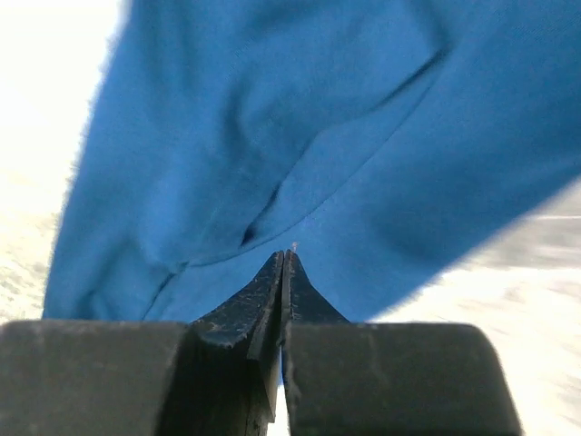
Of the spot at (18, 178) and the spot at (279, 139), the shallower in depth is the spot at (279, 139).
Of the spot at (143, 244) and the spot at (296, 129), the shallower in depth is the spot at (296, 129).
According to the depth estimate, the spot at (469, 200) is 17 centimetres from the camera.
